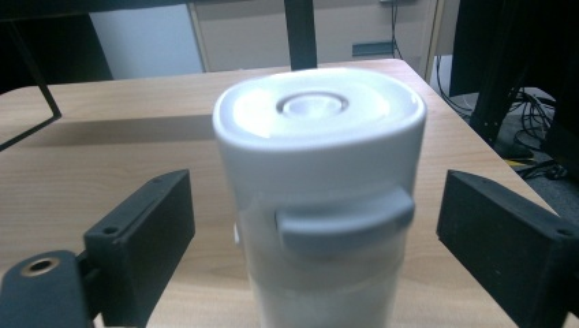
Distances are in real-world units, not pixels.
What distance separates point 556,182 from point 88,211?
1545 millimetres

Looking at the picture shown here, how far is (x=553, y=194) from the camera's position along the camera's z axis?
1.118m

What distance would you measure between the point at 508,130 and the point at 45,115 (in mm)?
1779

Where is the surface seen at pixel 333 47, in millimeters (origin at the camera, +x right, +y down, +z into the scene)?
(238, -613, 1541)

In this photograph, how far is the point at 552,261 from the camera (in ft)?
0.205

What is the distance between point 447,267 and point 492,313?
0.037 meters

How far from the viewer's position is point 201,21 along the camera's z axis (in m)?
1.521

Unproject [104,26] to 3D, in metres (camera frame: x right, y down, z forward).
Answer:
(-0.959, -0.721, 1.533)

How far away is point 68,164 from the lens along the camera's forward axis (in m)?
0.384

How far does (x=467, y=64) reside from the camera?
131.9cm

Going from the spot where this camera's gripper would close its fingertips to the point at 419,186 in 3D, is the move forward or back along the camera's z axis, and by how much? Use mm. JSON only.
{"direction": "forward", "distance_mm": 174}

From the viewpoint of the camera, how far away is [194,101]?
21.30 inches

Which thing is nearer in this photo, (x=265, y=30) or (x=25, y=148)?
(x=25, y=148)

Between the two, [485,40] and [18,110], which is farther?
[485,40]

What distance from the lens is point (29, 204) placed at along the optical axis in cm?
31.5

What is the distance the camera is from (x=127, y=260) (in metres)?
0.063

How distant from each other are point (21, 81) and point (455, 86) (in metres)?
2.047

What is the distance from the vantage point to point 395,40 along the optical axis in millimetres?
1502

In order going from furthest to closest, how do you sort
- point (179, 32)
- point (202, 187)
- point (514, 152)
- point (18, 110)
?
point (179, 32)
point (514, 152)
point (18, 110)
point (202, 187)

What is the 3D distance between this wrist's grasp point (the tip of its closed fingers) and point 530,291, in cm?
6.8

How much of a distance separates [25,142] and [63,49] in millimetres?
1286

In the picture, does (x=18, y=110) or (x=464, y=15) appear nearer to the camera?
(x=18, y=110)

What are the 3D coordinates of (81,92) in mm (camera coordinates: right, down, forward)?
(-468, -164, 664)

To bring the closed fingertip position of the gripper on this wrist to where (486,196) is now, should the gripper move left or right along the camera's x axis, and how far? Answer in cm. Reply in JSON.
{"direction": "right", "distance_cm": 4.4}

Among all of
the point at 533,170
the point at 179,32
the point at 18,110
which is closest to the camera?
the point at 18,110

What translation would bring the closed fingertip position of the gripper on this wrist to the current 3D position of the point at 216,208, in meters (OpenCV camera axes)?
(-0.078, 0.033, 0.171)

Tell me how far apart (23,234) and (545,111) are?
1809mm
